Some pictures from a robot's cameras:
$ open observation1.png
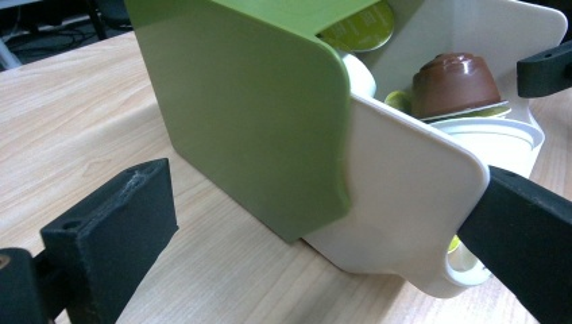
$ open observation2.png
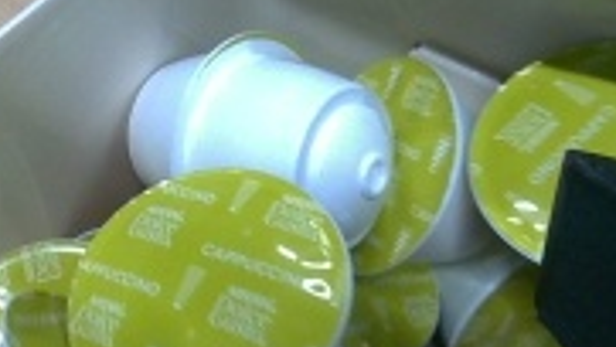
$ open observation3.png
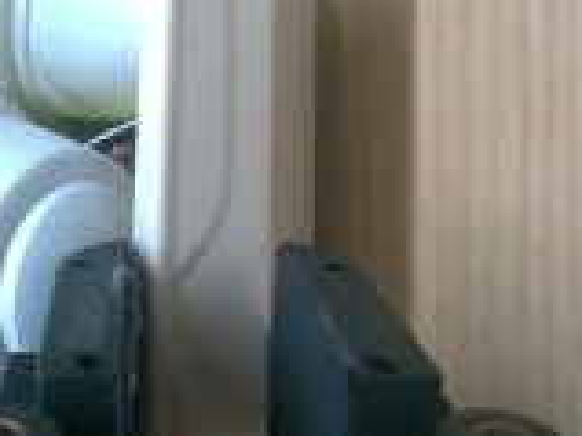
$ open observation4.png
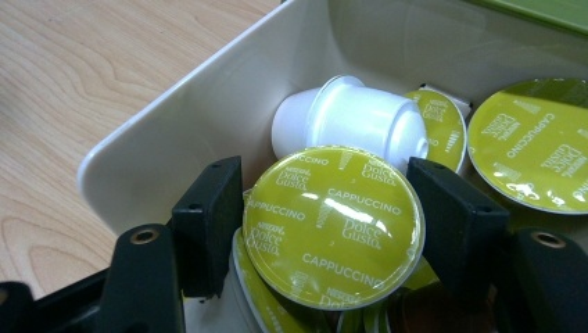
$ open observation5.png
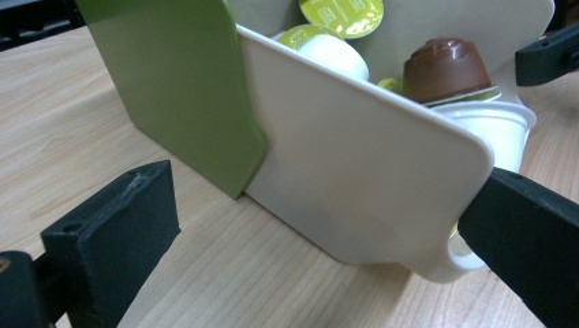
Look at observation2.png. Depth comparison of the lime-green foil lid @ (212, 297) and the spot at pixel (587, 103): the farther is the spot at pixel (587, 103).
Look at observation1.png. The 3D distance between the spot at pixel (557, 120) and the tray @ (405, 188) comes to 29.7cm.
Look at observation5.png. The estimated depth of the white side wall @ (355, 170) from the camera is 9.9cm.
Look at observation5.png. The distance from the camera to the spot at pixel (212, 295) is 15.4cm.
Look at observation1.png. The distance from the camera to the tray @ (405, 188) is 8.9cm.
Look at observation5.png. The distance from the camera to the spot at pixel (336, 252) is 16.1cm.
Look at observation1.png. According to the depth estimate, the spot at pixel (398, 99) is 19.7cm from the camera.
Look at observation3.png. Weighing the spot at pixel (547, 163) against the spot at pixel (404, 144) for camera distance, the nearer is the spot at pixel (547, 163).
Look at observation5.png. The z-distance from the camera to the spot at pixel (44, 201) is 19.1cm.
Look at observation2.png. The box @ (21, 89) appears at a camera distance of 14.4cm.
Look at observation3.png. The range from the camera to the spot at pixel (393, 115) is 16.3cm.
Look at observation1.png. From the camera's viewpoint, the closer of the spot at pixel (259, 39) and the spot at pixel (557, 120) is the spot at pixel (259, 39).
